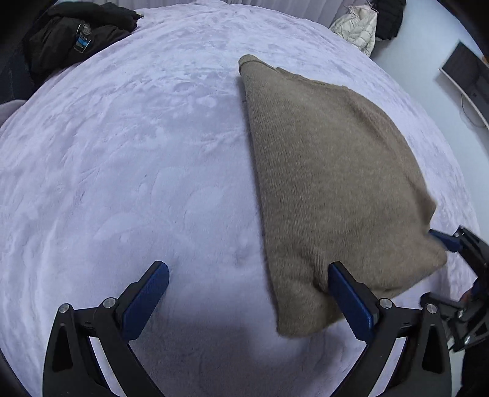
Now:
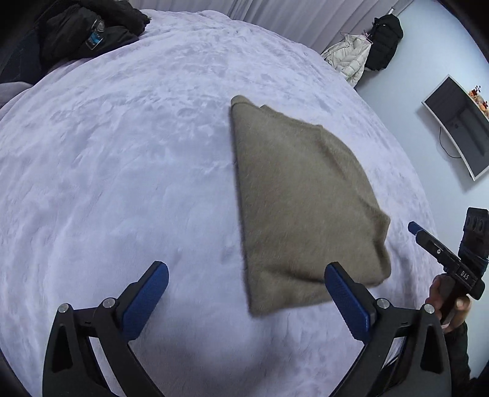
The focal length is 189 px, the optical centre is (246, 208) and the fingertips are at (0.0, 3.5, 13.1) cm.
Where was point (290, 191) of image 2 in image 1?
[325, 167]
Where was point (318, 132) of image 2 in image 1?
[346, 94]
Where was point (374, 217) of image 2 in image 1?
[422, 202]
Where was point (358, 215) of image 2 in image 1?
[407, 198]
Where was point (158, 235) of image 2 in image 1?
[148, 235]
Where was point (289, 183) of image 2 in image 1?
[322, 156]
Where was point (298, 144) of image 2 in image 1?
[326, 108]
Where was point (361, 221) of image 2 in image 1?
[410, 207]
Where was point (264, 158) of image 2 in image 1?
[287, 123]
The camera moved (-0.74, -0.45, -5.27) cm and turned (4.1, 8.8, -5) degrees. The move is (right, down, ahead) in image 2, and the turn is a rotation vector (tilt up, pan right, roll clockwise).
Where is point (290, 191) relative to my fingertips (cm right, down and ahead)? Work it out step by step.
Same point in image 1: (325, 167)
Lens distortion: too large to triangulate
Depth: about 19.3 cm
Right of the camera: about 4.7 cm
Down from the camera: about -1.8 cm
From the fingertips = (right, down, depth) - fingertips = (4.7, -1.8, 19.3) - (0.0, 3.5, 13.1) = (4.7, -5.3, 6.2) cm
Is that point where the fingertips would close? no
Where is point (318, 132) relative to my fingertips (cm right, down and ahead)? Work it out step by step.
Same point in image 1: (346, 94)
Lens distortion: too large to triangulate
Depth: about 28.4 cm
Right of the camera: about 12.2 cm
Down from the camera: about -12.8 cm
From the fingertips = (right, down, depth) - fingertips = (12.2, -12.8, 28.4) - (0.0, 3.5, 13.1) = (12.2, -16.3, 15.3) cm
Is that point where the fingertips would close? no
